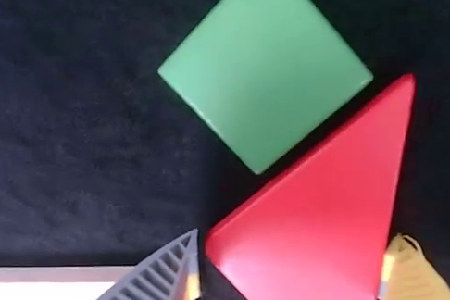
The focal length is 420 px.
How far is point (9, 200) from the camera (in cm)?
13.0
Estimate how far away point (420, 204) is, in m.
0.110
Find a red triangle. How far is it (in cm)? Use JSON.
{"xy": [316, 259], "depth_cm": 11.2}
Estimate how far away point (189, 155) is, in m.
0.115
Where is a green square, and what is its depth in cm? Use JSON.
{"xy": [265, 74], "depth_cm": 9.6}
